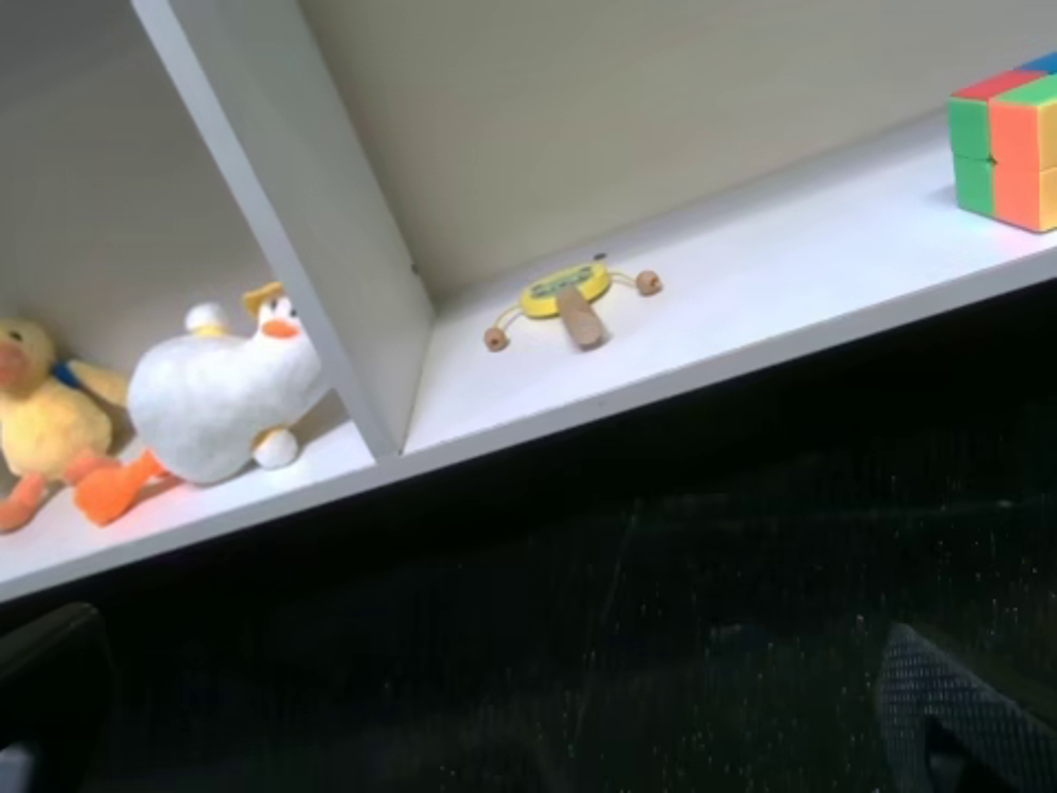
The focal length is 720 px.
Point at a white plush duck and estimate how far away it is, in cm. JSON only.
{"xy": [225, 388], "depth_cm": 34.3}
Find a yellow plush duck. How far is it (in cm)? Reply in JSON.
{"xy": [40, 417], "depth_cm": 44.2}
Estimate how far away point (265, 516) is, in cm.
34.5
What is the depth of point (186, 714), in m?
0.37
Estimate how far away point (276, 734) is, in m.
0.34
